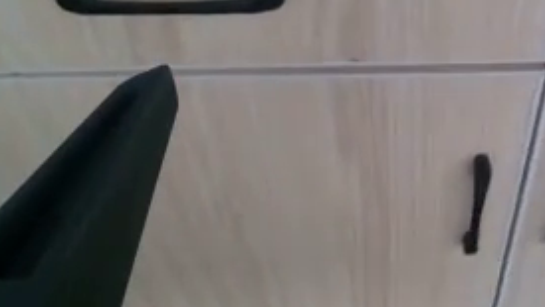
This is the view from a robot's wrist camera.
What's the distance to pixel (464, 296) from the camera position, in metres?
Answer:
0.721 metres, roughly.
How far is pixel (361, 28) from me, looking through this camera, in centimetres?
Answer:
Around 40.2 centimetres.
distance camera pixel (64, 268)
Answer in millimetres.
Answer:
Approximately 82 millimetres.
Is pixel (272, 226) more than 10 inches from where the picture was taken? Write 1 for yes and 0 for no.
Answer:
1
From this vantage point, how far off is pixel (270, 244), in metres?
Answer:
Pixel (270, 244) sits about 0.654 metres away.
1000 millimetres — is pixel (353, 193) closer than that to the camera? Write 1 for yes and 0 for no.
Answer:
1
